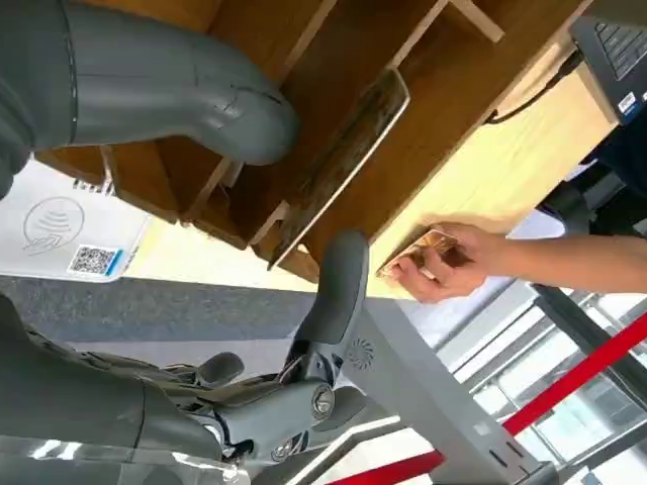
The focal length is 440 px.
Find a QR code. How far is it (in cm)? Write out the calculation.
Position in the image: (95, 260)
Endpoints: (74, 258), (114, 263)
Size in the image = √((114 - 74)² + (263 - 258)²) = 40 px
Real size ≈ 2.2 cm
Distance from the camera = focal length × real size / size in the image = 440 × 2.2 / 40 = 24.2 cm
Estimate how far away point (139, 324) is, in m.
1.678
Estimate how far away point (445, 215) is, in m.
0.467
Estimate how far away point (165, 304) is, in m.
1.657
